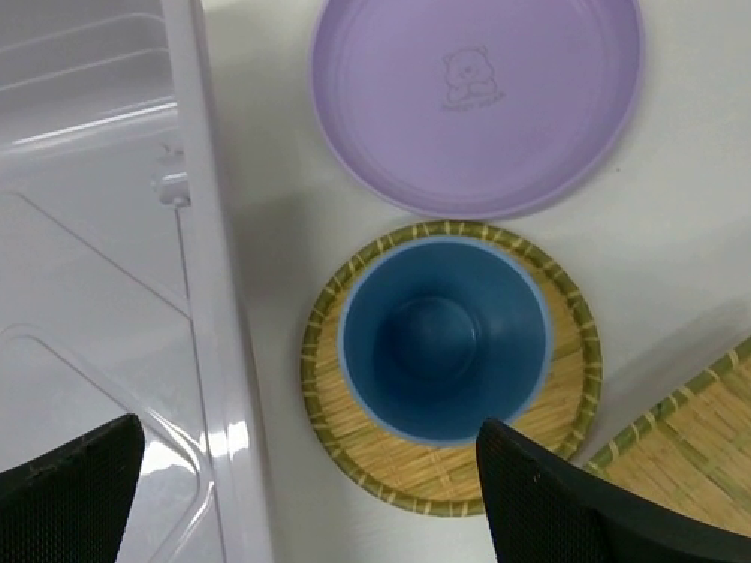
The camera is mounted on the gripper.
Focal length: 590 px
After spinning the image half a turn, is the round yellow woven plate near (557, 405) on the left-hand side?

yes

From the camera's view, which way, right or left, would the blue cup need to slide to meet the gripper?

left

